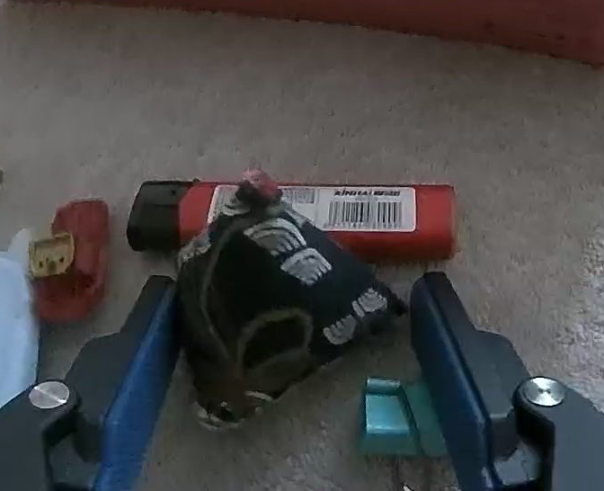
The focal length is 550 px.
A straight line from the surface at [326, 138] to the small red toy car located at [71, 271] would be 7.8 centimetres long.
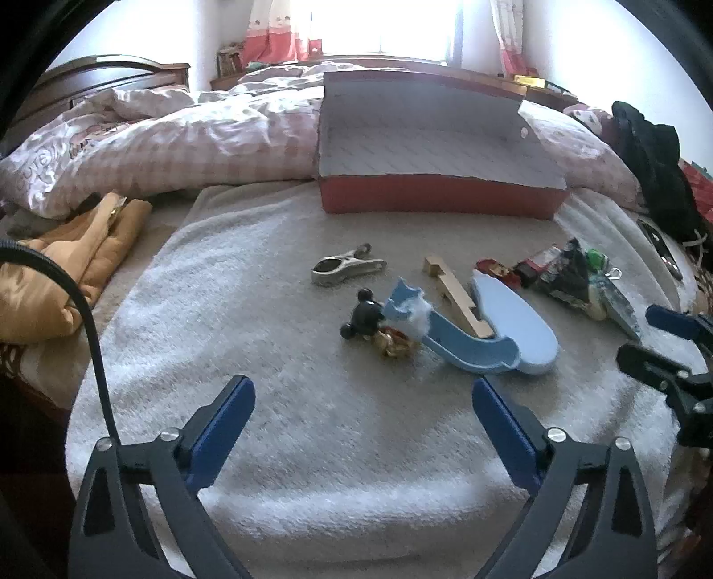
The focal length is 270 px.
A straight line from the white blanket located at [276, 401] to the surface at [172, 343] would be 9.0 centimetres long.
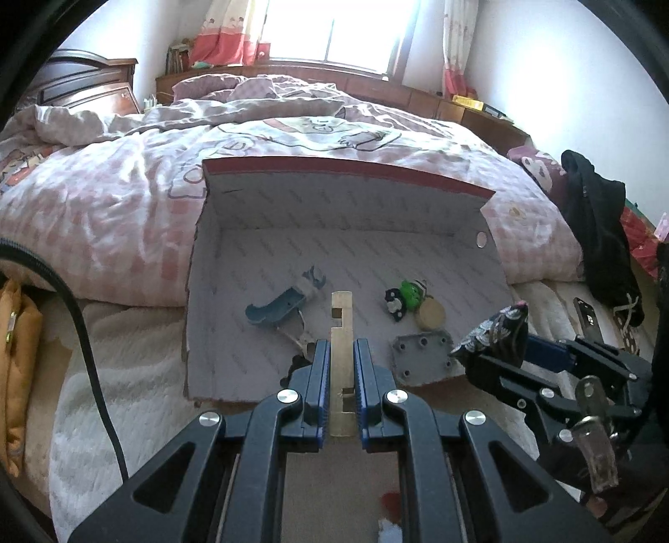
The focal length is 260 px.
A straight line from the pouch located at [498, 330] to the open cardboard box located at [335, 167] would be 16.2 centimetres long.
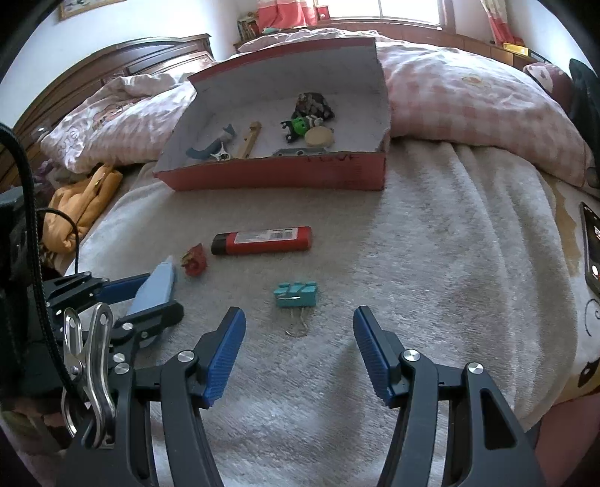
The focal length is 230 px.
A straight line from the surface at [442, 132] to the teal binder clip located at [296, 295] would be 25.7 centimetres long.
